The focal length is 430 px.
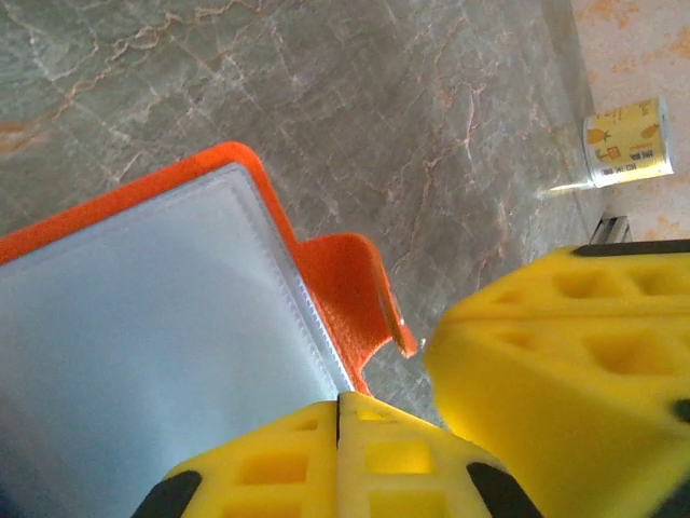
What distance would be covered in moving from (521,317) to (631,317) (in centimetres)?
1.7

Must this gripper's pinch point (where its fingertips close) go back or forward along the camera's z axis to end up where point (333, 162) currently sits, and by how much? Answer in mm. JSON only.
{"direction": "forward", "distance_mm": 61}

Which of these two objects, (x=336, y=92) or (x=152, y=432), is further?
(x=336, y=92)

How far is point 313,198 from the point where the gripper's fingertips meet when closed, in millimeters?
76

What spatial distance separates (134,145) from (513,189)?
0.237m

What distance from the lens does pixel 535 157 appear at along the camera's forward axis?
1.016 feet

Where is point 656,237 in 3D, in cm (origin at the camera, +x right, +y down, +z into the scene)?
(39.4, -2.8, 52.3)

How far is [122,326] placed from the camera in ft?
0.266

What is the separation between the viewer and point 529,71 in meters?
0.321

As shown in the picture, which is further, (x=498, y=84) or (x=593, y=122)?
(x=593, y=122)

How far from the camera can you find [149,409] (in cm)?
8.5

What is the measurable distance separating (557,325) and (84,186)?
0.331 ft

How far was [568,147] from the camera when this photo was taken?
1.232 feet

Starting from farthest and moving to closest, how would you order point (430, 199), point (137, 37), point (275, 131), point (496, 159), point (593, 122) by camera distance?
point (593, 122)
point (496, 159)
point (430, 199)
point (275, 131)
point (137, 37)

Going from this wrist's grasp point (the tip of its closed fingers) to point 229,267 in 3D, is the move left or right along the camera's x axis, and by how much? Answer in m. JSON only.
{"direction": "left", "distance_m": 0.026}

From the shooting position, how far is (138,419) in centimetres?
8.4

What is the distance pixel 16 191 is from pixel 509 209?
24.9 centimetres

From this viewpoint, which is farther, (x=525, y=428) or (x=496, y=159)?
(x=496, y=159)

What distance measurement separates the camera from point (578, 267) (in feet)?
0.278

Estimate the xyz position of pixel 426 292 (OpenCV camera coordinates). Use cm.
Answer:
(3.8, 1.5, 18.8)

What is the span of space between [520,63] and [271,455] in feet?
1.085

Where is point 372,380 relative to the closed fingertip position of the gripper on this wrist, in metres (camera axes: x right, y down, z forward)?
(0.011, 0.010, 0.063)

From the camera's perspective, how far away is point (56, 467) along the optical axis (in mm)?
77

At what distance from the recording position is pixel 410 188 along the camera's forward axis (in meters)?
0.188

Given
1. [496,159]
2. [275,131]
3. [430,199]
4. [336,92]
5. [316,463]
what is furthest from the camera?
[496,159]

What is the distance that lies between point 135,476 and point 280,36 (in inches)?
5.27

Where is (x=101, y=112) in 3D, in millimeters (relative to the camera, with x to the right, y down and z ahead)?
(-56, -35, 99)
